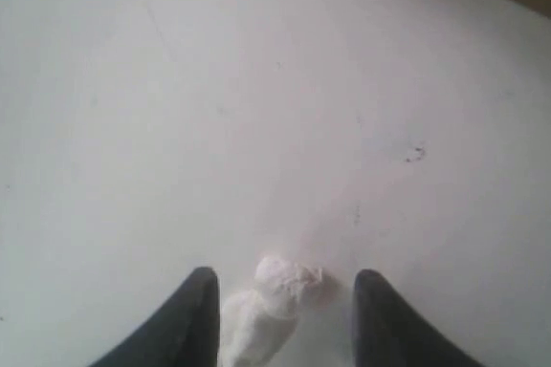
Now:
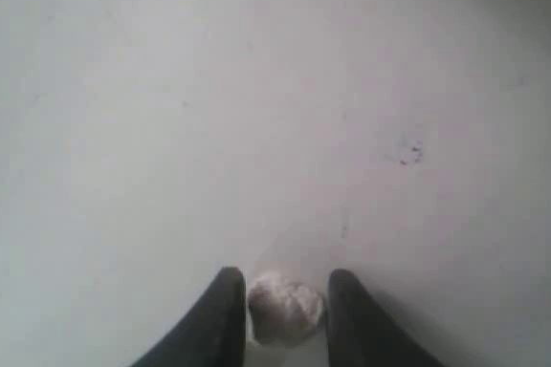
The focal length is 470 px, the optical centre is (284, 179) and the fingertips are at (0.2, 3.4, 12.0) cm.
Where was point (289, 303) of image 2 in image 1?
[298, 281]
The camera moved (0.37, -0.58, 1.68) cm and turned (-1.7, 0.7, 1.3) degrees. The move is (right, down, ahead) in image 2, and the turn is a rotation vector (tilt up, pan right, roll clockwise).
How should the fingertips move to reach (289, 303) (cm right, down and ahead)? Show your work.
Same point in image 1: (298, 281)
Lens distortion: small
Without the rotation = (298, 281) rotated by (1.7, -0.7, -1.3) degrees = (294, 266)
Shift in y = 266 - 303 = -37 px
Pixels from centre = 266 - 179 = 87 px
Depth = (focal length * move down - pixels from centre * move ahead) / shift = (470 * (-0.58) - 87 * 1.68) / (-37) = (-272.6 - 146.16) / (-37) = -418.76 / (-37) = 11.3 cm
Right of the camera = (x - centre x) * depth / focal length = (289 - 284) * 11.3 / 470 = 0.1 cm
Down from the camera = (y - centre y) * depth / focal length = (303 - 179) * 11.3 / 470 = 3.0 cm
From the fingertips = (right, down, depth) - fingertips = (0.1, 3.0, 11.3) - (0.2, 3.4, 12.0) = (-0.1, -0.4, -0.7) cm
Between the fingers? yes
